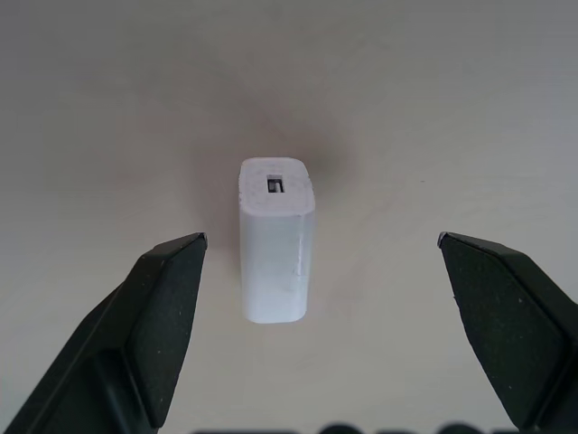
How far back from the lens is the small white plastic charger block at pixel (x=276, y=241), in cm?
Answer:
10.6 cm
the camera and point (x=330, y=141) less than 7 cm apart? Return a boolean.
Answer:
false
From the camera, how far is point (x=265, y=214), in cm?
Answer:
10.1 cm
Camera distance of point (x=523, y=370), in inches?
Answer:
2.7 in
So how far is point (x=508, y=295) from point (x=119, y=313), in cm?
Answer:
7.5 cm
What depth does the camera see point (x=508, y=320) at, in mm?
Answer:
72 mm
